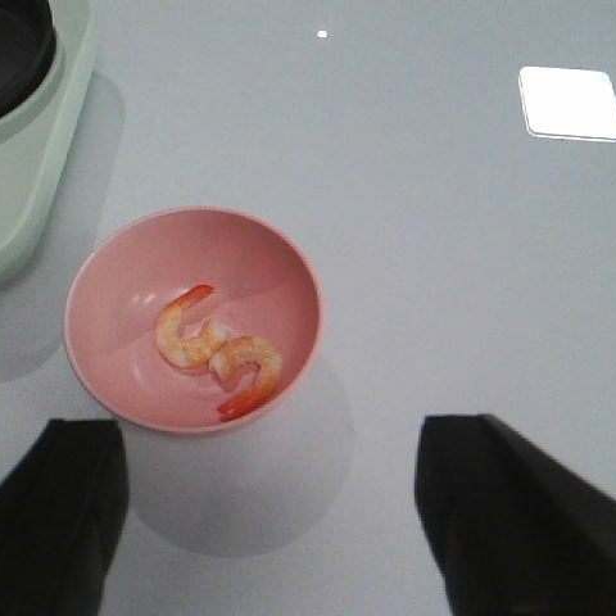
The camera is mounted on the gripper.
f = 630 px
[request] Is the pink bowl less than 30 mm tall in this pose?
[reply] no
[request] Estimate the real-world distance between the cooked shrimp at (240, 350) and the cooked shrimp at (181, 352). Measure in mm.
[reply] 35 mm
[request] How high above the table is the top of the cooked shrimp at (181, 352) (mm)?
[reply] 16 mm
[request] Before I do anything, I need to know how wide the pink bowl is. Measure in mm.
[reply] 134 mm
